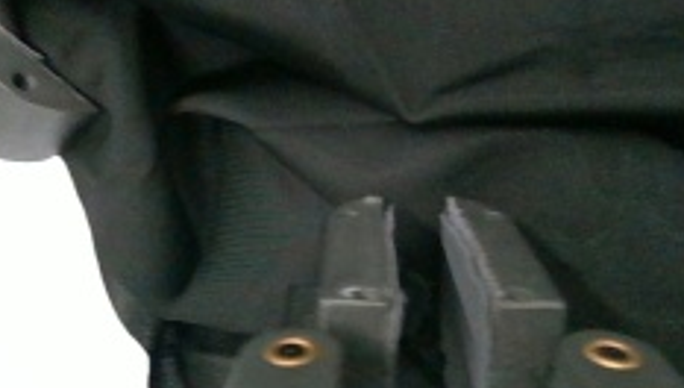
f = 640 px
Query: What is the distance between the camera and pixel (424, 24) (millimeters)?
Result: Looks like 137 millimeters.
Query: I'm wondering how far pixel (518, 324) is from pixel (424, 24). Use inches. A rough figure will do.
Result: Looks like 3 inches.
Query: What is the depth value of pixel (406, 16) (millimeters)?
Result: That's 138 millimeters.
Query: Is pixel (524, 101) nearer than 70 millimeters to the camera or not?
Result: no
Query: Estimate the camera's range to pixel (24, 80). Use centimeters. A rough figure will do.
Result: It's 12 centimeters away.
